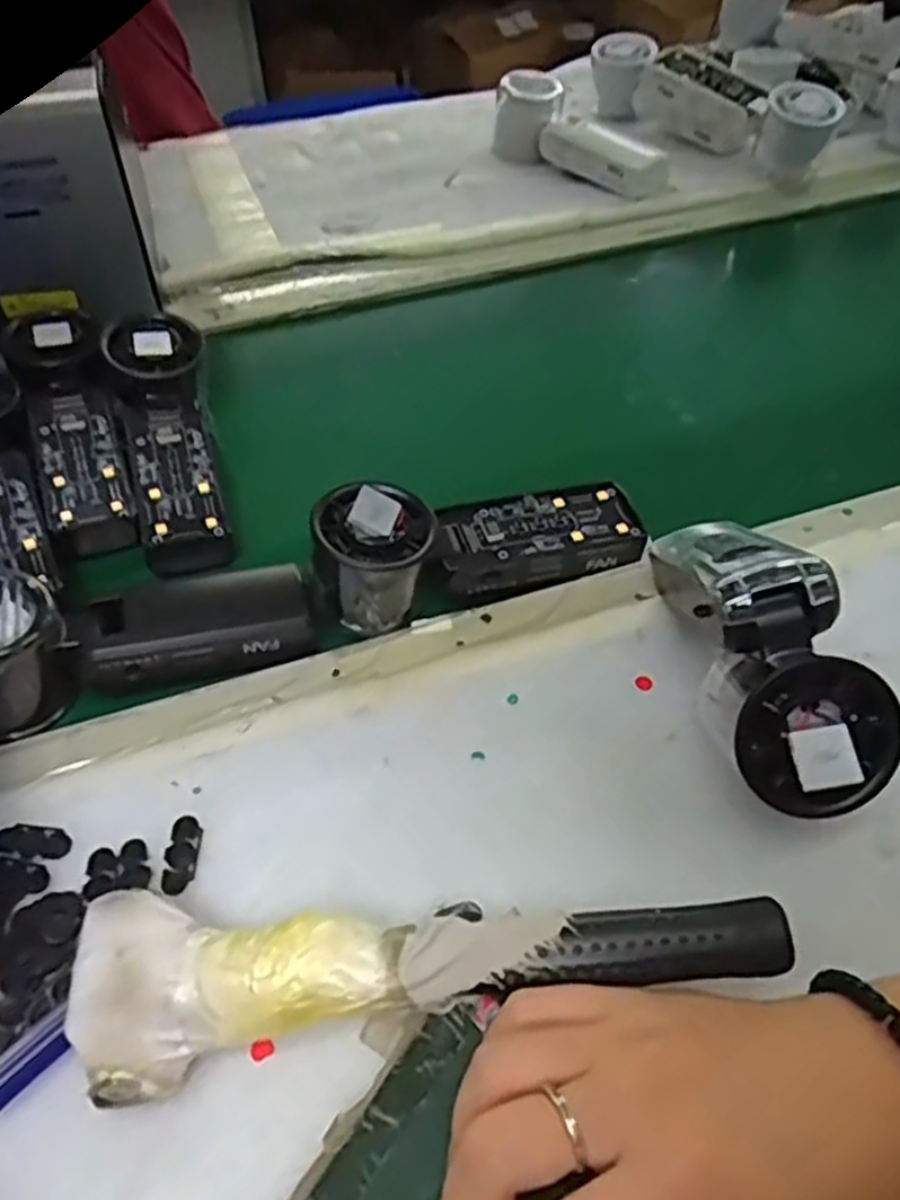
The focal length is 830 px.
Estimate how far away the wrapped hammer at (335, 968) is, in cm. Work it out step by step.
Opposite edges: (68, 1041), (771, 899)
True span across the view ≈ 23.6 cm
Span in pixels = √((771 − 68)² + (1041 − 899)²) = 717 px
Distance from the camera = focal length × true span ÷ span in pixels = 830 × 23.6 ÷ 717 = 27.3 cm
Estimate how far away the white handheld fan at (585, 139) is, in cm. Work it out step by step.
Opposite edges: (496, 106), (669, 162)
True span across the view ≈ 14.9 cm
Span in pixels = √((669 − 496)² + (162 − 106)²) = 182 px
Distance from the camera = focal length × true span ÷ span in pixels = 830 × 14.9 ÷ 182 = 68.0 cm
